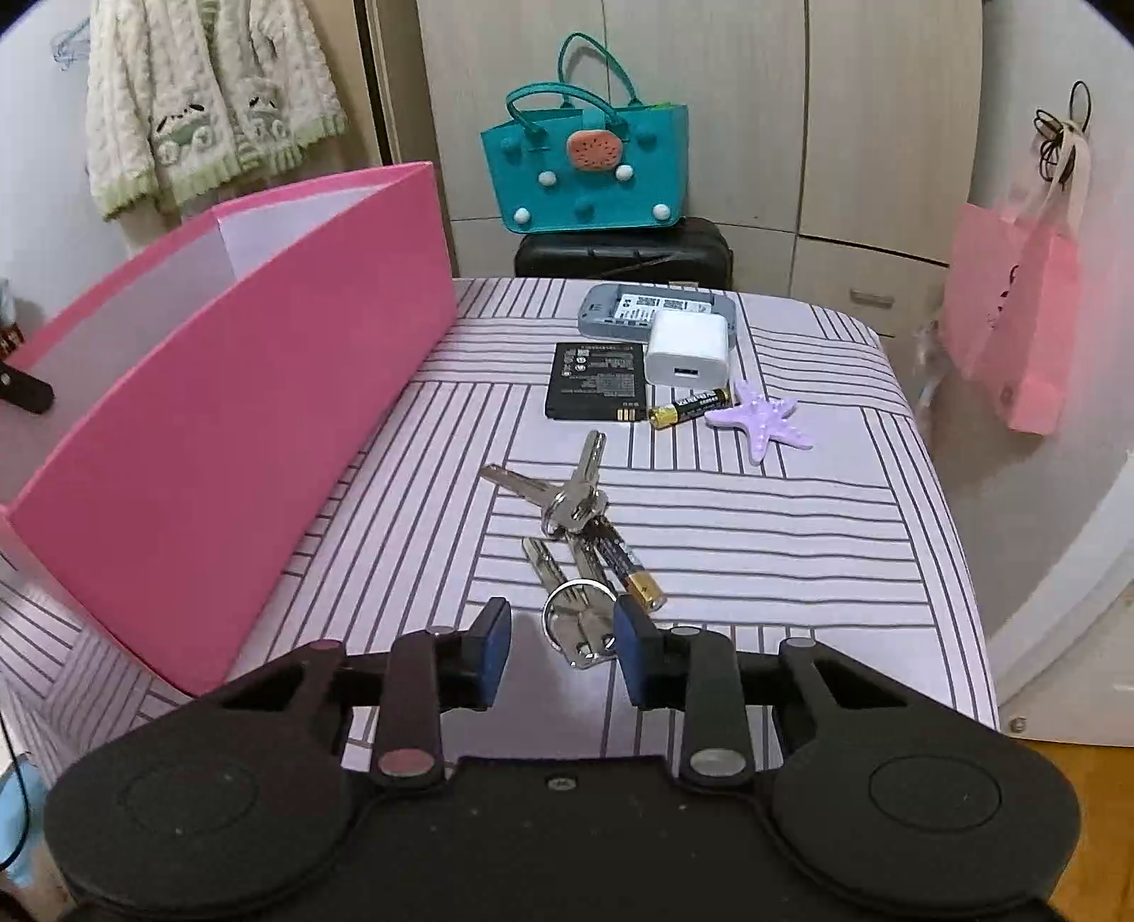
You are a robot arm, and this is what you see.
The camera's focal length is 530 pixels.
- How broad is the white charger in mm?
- The true width of the white charger is 41mm.
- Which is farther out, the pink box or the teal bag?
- Between the teal bag and the pink box, the one that lies farther from the camera is the teal bag.
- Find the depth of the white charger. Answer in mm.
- From where the picture was taken, the white charger is about 255mm away.
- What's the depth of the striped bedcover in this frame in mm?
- The striped bedcover has a depth from the camera of 194mm.
